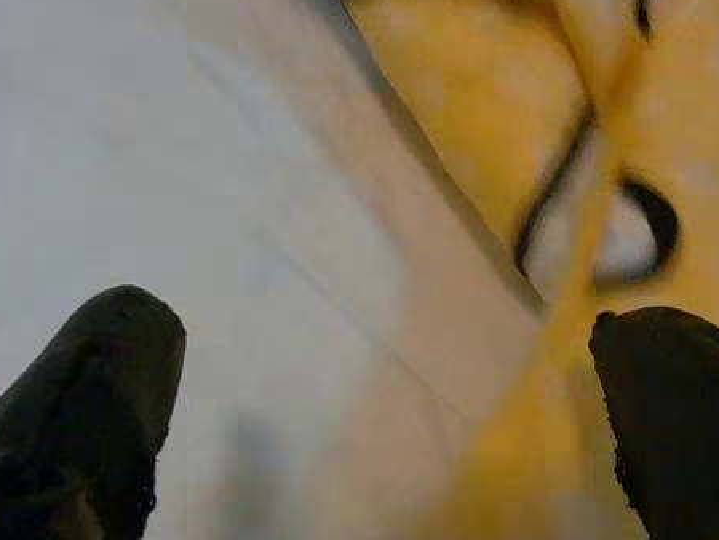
Prompt: Give the depth of the point at (10, 103) relative to the camera. Tell me briefly.
Response: Approximately 8.2 inches.

Prompt: Where along the depth axis is the point at (119, 170), counting from the camera? Tell me briefly.
Response: Maybe 8.0 inches.

Prompt: need distance the point at (119, 170) to the point at (716, 363)
Tell me briefly.
Response: approx 7.0 inches

